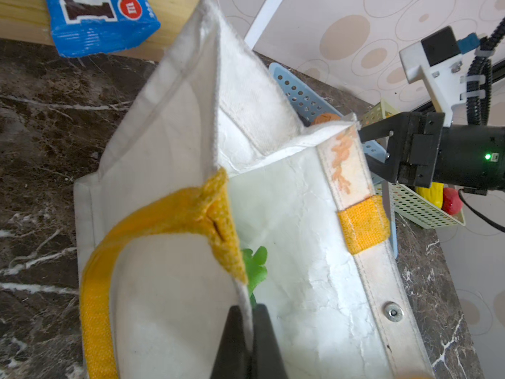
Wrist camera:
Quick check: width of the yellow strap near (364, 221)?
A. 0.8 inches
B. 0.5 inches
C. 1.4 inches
C
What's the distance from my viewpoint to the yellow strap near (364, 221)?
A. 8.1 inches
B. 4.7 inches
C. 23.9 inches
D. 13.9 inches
A
